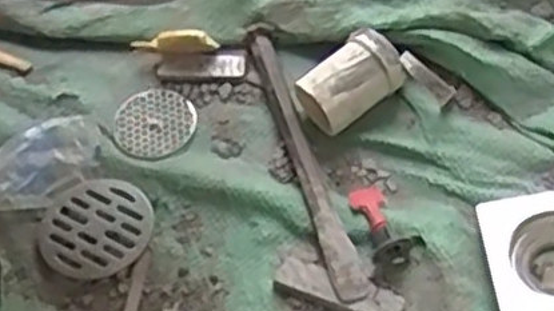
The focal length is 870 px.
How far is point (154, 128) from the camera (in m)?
0.67
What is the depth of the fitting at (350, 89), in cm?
66.1
